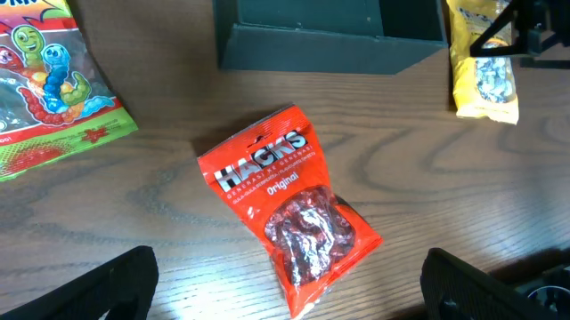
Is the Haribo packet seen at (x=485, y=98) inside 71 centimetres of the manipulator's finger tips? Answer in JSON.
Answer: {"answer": true}
